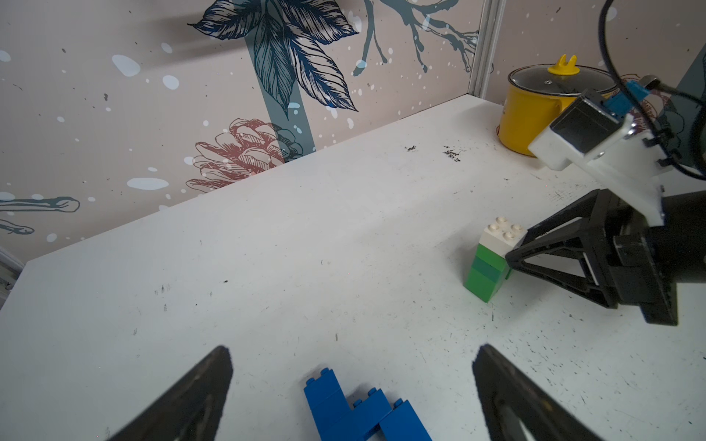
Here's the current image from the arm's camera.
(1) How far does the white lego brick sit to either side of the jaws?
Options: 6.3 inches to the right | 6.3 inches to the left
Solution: 6.3 inches to the right
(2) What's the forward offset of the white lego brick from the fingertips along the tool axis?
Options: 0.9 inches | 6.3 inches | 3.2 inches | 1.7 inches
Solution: 6.3 inches
